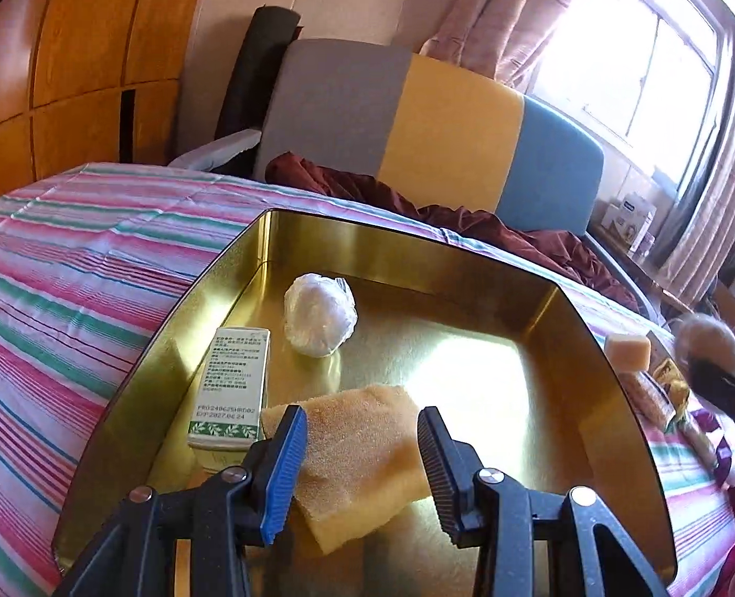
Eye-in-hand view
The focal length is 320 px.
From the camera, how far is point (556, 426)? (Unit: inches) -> 8 in
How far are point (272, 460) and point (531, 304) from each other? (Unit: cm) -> 28 cm
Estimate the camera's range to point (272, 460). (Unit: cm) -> 8 cm
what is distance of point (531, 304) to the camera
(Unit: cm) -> 28 cm
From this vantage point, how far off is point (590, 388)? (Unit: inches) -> 8 in
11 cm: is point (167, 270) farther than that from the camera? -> yes
